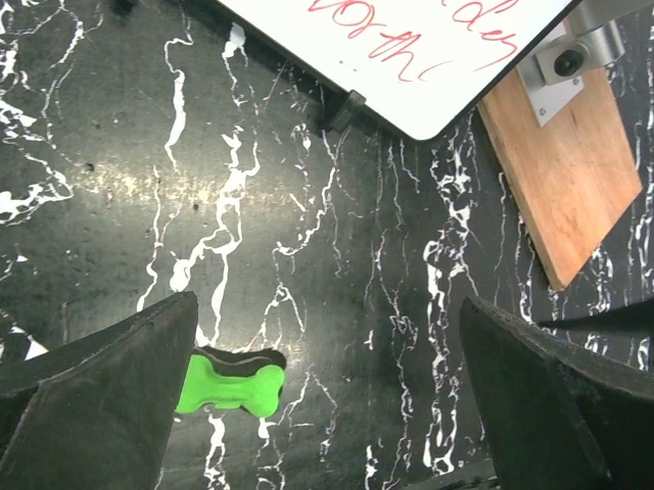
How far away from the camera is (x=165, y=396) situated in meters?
0.12

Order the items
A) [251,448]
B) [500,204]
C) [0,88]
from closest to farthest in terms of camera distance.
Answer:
1. [0,88]
2. [251,448]
3. [500,204]

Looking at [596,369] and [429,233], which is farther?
[429,233]

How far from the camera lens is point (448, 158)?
0.40 m

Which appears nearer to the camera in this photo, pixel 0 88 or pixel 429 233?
pixel 0 88

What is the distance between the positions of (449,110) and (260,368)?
233 mm

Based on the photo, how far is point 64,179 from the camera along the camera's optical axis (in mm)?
249

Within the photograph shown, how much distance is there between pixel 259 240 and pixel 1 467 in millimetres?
249

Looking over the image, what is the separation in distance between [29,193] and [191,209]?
88mm

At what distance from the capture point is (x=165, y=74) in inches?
10.88

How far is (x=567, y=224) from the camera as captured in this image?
48.4 centimetres

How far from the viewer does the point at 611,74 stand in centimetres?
55.8

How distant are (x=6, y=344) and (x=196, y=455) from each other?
0.432 ft

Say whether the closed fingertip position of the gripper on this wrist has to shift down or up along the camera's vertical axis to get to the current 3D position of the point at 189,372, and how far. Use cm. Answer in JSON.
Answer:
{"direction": "down", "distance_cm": 5.6}

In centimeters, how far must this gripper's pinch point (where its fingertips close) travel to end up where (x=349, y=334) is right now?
20.8

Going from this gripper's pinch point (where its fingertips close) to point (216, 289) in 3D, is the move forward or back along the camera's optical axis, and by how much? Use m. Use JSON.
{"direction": "forward", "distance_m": 0.145}

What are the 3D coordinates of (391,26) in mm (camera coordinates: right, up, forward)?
(43, 143, 288)

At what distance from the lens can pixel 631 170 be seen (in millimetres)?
557

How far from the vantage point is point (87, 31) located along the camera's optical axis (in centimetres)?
25.4

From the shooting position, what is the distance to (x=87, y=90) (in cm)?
25.4

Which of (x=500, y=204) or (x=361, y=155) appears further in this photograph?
(x=500, y=204)

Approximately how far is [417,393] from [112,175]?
0.30 m

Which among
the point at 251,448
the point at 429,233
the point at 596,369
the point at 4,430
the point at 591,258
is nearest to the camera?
the point at 4,430

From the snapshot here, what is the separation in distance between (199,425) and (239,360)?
0.05 metres

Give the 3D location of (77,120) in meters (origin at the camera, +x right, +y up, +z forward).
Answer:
(-0.142, 0.071, 0.252)

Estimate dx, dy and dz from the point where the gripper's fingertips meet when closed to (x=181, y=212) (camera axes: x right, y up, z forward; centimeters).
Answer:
(-9.2, 4.0, 13.3)

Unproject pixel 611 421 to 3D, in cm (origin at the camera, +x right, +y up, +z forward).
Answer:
(4.4, -2.8, 6.7)
